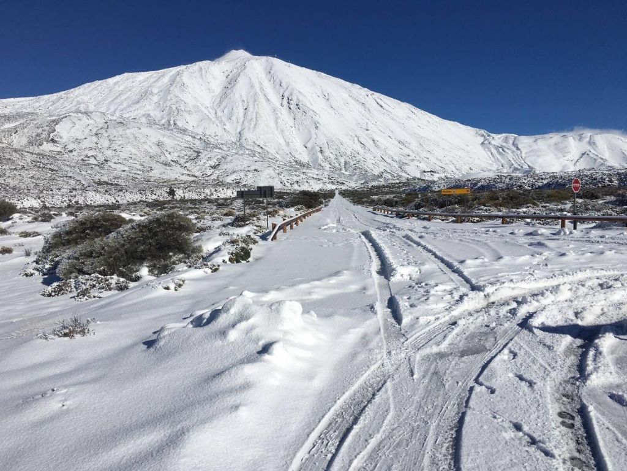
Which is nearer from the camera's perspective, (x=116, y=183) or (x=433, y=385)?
(x=433, y=385)

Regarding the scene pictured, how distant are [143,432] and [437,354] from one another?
2.83 m

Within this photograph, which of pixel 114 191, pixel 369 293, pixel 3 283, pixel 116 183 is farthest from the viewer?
pixel 116 183

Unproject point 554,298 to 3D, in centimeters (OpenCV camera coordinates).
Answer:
(354, 93, 534)

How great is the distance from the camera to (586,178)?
45531 mm

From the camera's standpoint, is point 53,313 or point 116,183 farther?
point 116,183

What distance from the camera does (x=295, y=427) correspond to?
273 centimetres

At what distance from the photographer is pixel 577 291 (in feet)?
18.5

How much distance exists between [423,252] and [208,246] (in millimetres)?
7171

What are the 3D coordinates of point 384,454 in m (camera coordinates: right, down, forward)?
(0.48, 1.49, 2.47)

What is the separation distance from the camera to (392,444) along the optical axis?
2.55 metres

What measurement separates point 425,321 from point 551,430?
2213 mm

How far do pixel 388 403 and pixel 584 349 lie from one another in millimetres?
2326

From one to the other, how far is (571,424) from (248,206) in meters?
37.9

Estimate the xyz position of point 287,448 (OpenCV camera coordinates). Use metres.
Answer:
(-0.18, 1.47, 2.51)

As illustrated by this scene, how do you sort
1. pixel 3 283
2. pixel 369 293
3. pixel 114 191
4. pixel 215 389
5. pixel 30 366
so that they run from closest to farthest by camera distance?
1. pixel 215 389
2. pixel 30 366
3. pixel 369 293
4. pixel 3 283
5. pixel 114 191

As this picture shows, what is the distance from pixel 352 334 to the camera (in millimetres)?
4508

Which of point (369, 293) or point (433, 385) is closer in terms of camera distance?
point (433, 385)

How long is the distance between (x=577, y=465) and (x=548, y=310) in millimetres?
3012

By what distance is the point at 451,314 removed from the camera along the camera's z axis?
16.3 feet

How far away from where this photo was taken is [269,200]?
170 ft

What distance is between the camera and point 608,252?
8.46 meters

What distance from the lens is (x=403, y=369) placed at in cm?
357
